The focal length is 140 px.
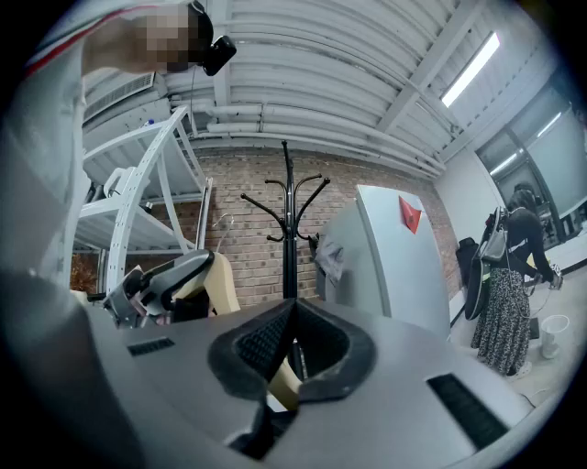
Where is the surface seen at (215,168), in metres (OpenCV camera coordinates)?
(-0.751, -0.614, 1.146)

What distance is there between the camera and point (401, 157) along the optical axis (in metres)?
1.511

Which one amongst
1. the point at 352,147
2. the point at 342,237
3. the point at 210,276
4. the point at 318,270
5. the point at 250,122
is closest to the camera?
the point at 210,276

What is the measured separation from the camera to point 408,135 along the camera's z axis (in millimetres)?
1427

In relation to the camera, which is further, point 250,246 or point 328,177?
point 328,177

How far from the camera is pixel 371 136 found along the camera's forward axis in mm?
1380

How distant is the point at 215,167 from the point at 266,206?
2.210ft

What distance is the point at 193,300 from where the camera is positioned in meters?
0.154

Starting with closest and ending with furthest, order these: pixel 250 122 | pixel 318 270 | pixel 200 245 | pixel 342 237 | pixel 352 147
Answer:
pixel 318 270 < pixel 342 237 < pixel 200 245 < pixel 250 122 < pixel 352 147

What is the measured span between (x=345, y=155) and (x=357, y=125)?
1.403 ft

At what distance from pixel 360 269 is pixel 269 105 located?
1.402 metres

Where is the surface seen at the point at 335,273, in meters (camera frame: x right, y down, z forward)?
(0.140, 0.144, 0.467)

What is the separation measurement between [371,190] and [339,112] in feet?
4.434

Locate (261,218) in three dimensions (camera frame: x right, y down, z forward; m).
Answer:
(-0.262, -0.111, 1.068)

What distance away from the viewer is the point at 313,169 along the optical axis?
1360 millimetres

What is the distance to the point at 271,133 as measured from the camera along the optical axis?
1159 millimetres

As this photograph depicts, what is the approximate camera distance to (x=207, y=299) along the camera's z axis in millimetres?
154

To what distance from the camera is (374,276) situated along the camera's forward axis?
18.38 inches

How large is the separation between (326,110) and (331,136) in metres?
0.312

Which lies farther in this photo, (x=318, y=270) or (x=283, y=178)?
(x=283, y=178)

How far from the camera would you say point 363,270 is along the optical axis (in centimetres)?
52.8

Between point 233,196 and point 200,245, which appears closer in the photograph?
point 200,245

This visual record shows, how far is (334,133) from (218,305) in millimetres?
1661
